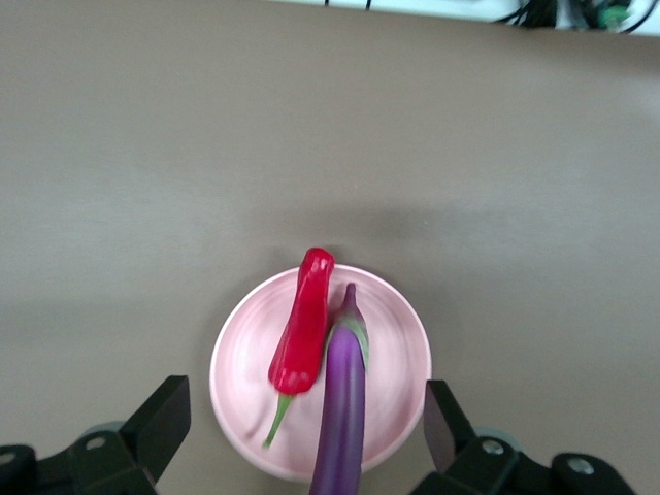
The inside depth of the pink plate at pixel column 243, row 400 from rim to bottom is 1.9 centimetres.
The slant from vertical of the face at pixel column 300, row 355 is 81°.
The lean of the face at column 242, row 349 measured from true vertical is 75°.
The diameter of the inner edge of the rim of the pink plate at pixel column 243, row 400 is 19.0 centimetres.
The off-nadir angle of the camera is 8°.
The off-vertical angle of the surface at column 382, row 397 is 82°.
